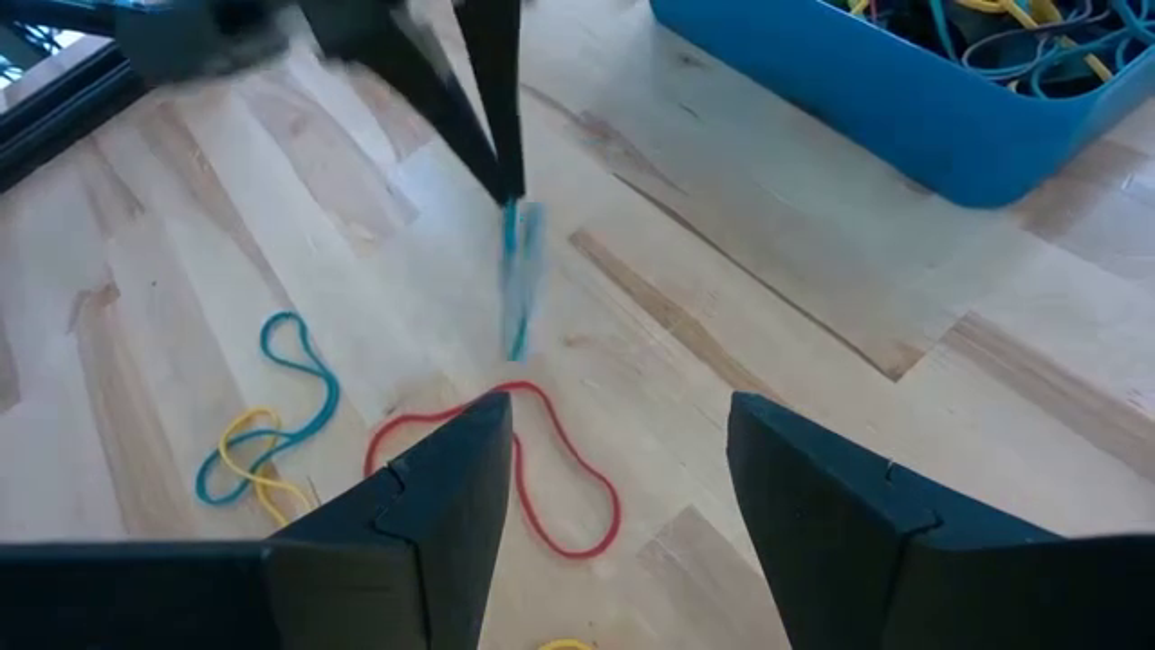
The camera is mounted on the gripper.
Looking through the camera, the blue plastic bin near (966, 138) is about 220 millimeters away.
